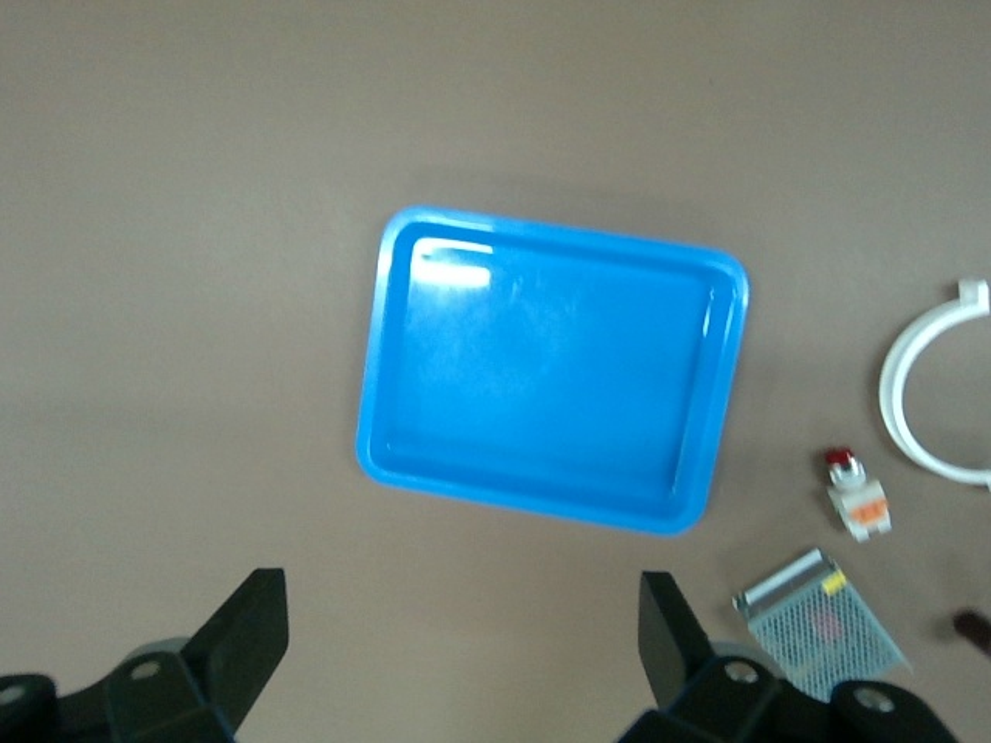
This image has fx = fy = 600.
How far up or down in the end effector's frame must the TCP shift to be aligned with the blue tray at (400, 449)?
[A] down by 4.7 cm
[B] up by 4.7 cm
A
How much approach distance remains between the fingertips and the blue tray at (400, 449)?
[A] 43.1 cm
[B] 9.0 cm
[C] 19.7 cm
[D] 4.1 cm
A
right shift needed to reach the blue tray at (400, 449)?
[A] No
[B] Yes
A
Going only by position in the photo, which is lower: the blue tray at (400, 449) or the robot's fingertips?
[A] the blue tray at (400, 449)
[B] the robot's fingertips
B
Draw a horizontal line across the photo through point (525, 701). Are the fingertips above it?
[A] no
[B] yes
B
